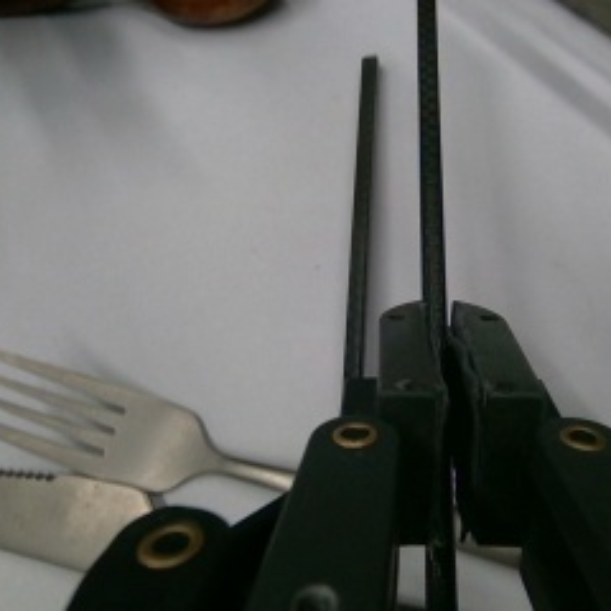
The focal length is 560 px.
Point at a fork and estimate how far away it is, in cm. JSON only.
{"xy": [143, 446], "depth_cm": 14.5}
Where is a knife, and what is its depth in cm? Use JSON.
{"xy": [47, 515], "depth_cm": 13.8}
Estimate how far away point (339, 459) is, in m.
0.065
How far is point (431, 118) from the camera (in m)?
0.135
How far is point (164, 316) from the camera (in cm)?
16.7
